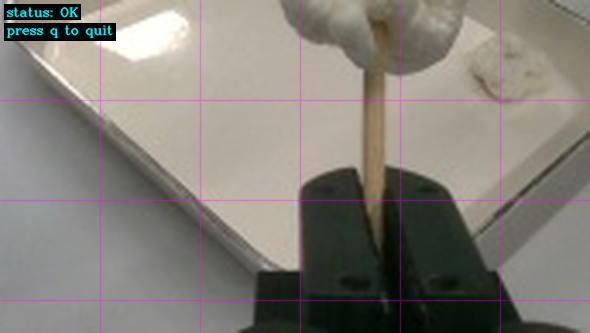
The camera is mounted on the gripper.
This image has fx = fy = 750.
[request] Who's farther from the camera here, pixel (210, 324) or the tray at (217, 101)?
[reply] the tray at (217, 101)
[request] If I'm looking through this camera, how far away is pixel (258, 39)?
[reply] 24.0 cm
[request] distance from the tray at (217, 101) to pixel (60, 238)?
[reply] 6.3 cm
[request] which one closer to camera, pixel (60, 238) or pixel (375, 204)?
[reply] pixel (375, 204)
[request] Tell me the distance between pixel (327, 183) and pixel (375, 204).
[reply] 0.9 cm
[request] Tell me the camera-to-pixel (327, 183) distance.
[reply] 10.5 cm
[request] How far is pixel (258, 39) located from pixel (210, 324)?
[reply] 10.7 cm
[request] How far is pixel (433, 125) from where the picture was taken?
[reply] 22.2 cm
